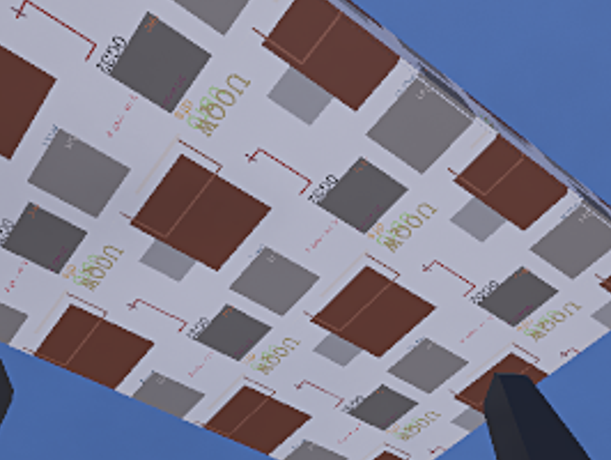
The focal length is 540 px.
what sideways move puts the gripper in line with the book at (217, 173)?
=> Roughly 12 mm to the left for the book at (217, 173).
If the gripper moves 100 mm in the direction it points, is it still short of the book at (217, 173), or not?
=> no
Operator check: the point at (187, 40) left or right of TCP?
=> left
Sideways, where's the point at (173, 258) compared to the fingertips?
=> 27 mm to the left.
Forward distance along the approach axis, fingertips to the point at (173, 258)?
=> Estimated 49 mm.
